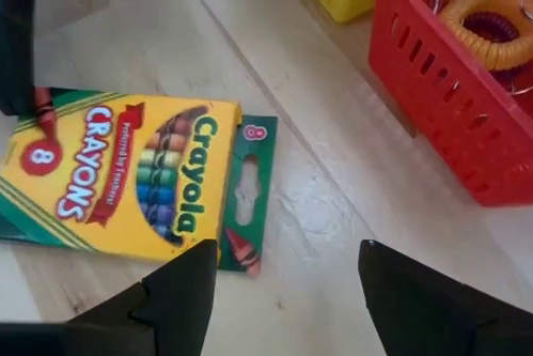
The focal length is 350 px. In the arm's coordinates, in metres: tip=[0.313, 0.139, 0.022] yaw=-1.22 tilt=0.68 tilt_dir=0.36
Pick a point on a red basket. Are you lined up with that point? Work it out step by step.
Red basket: at (522, 164)
Spot straight below the gripper: (282, 265)
Offset right in the image ≈ 0.075 m
Offset up in the image ≈ 0.027 m
Image right, in the arm's axes = (cos(yaw), sin(yaw)) = (cos(-1.22), sin(-1.22)) = (0.344, -0.939)
Image up, in the arm's axes = (-sin(yaw), cos(yaw)) = (0.939, 0.344)
Move = offset right × image right + offset up × image up = 0.075 × (0.344, -0.939) + 0.027 × (0.939, 0.344) = (0.051, -0.061) m
New position = tip + move = (0.313, 0.139) + (0.051, -0.061) = (0.364, 0.078) m
Length of the move = √(0.051² + (-0.061)²) = 0.080 m
Lined up (within 0.02 m)? 0.080 ≥ 0.02, so no
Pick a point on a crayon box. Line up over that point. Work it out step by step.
Crayon box: at (111, 181)
Spot straight below the gripper: (282, 265)
Offset right in the image ≈ -0.070 m
Offset up in the image ≈ 0.033 m
Image right, in the arm's axes = (cos(yaw), sin(yaw)) = (cos(-1.22), sin(-1.22)) = (0.344, -0.939)
Image up, in the arm's axes = (-sin(yaw), cos(yaw)) = (0.939, 0.344)
Move = offset right × image right + offset up × image up = -0.070 × (0.344, -0.939) + 0.033 × (0.939, 0.344) = (0.007, 0.077) m
New position = tip + move = (0.313, 0.139) + (0.007, 0.077) = (0.320, 0.216) m
Length of the move = √(0.007² + 0.077²) = 0.077 m
Lined up already (within 0.02 m)? 0.077 ≥ 0.02, so no
